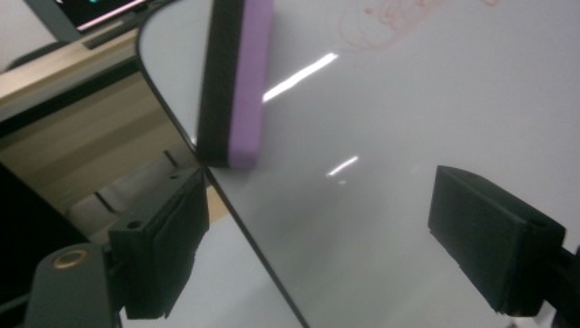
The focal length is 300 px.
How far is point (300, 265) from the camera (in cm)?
18.0
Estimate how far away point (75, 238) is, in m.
1.085
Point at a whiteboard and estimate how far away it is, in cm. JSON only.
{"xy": [417, 85], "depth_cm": 20.5}
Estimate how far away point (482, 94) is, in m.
0.213
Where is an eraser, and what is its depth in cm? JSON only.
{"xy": [229, 144], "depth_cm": 13.4}
